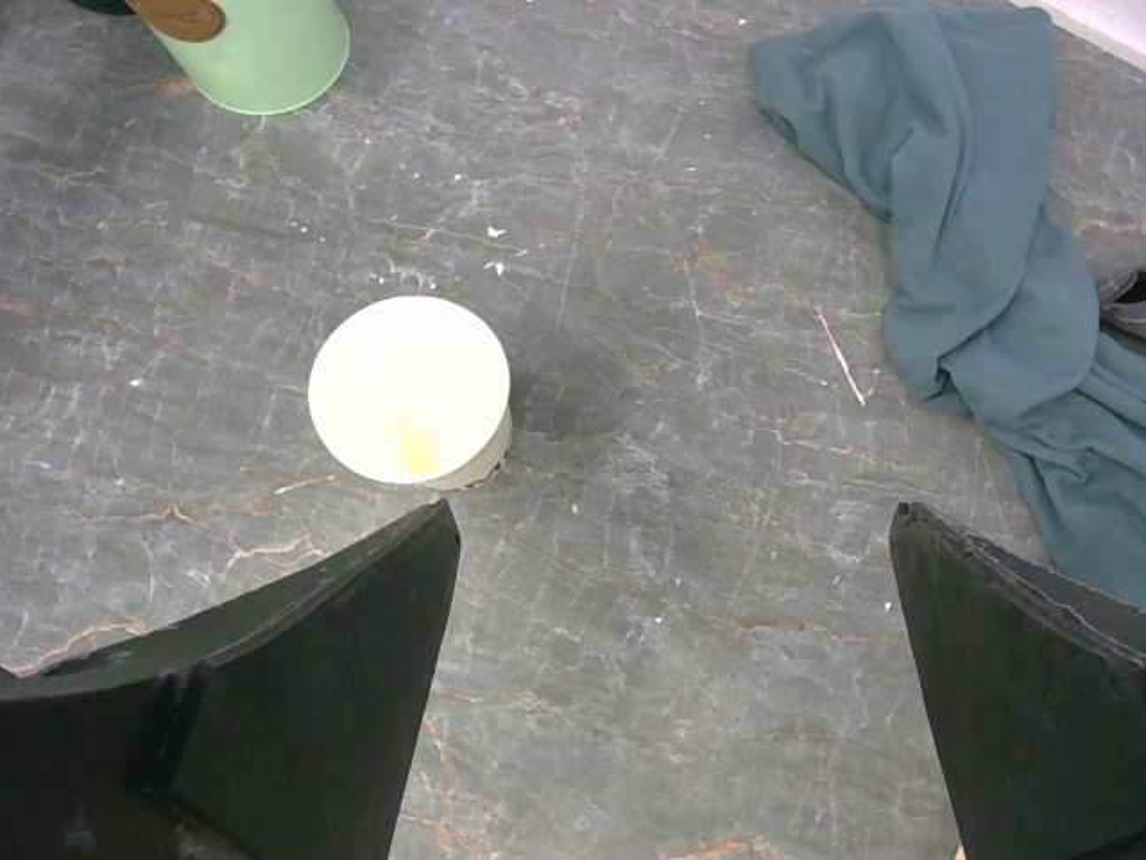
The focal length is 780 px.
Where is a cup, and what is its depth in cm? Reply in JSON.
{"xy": [407, 395], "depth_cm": 34.9}
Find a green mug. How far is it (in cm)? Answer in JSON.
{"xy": [258, 49], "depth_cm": 44.8}
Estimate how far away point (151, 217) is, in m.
0.476
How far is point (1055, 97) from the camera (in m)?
0.498
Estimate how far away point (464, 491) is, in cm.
44.9
